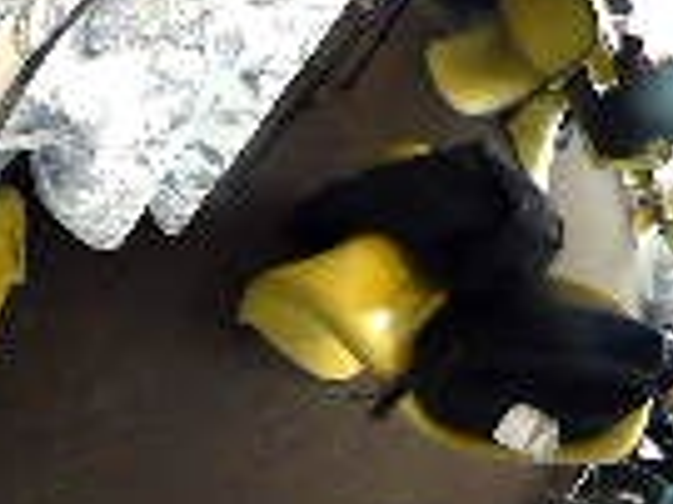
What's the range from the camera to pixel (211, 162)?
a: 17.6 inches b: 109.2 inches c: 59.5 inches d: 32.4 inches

a

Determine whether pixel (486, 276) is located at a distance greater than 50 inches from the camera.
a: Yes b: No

b

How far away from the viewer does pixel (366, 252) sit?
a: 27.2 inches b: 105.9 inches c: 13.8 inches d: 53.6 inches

a

